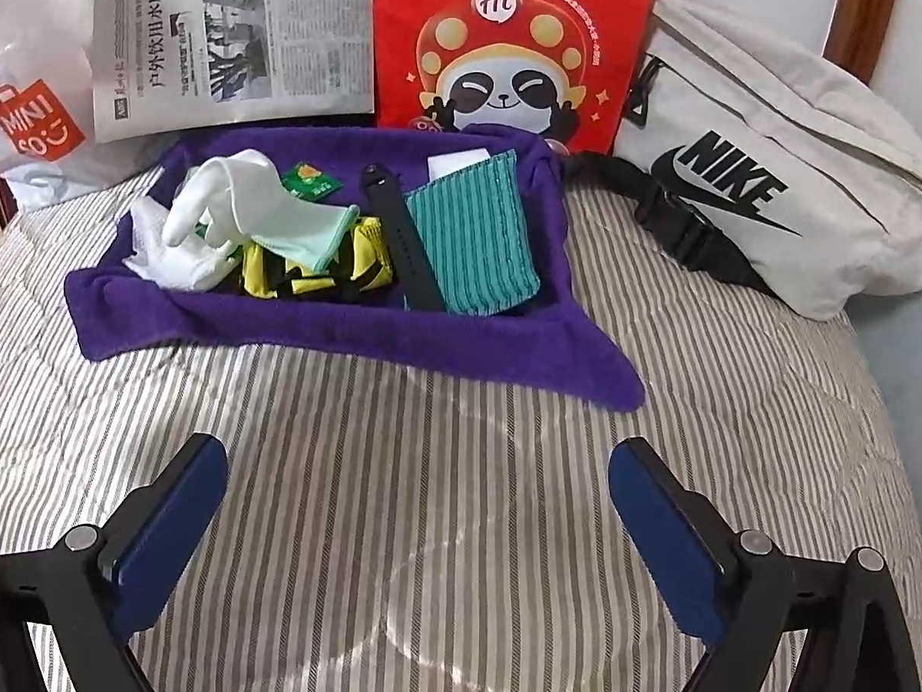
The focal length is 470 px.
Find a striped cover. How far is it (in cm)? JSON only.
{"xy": [415, 575], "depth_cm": 20.8}
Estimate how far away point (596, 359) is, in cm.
26.1
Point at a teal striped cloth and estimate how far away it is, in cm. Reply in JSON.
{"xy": [467, 214], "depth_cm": 30.1}
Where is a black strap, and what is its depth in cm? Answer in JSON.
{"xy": [684, 232], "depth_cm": 34.2}
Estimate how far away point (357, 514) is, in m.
0.229
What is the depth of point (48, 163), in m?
0.356
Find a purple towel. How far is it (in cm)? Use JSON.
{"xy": [543, 342], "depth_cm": 26.5}
